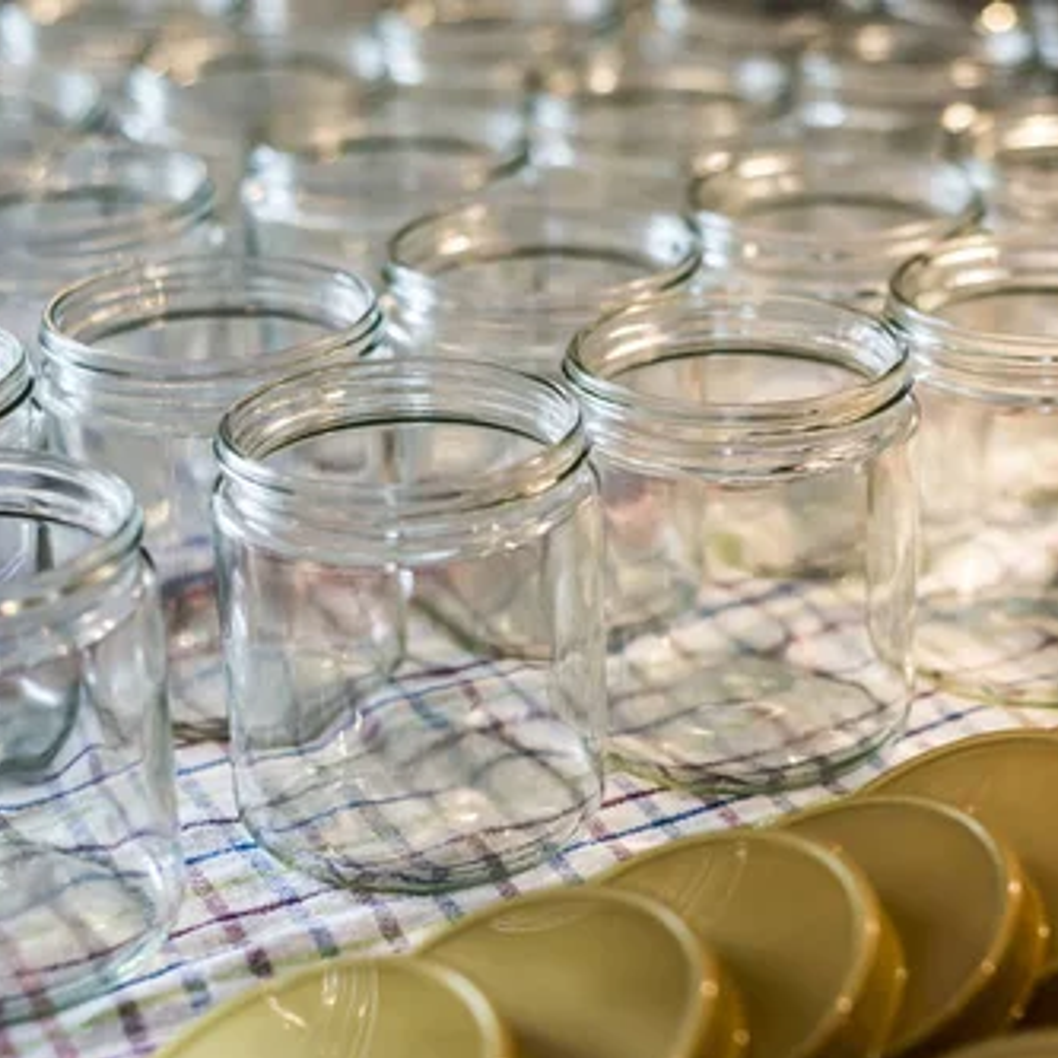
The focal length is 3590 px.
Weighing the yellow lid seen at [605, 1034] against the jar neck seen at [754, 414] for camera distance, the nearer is the yellow lid.
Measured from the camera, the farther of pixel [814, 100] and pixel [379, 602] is pixel [814, 100].
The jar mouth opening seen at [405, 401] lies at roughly eight hundred three millimetres from the camera.
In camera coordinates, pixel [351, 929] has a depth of seven hundred forty-five millimetres.
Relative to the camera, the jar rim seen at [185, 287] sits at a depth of eight hundred sixty-six millimetres.
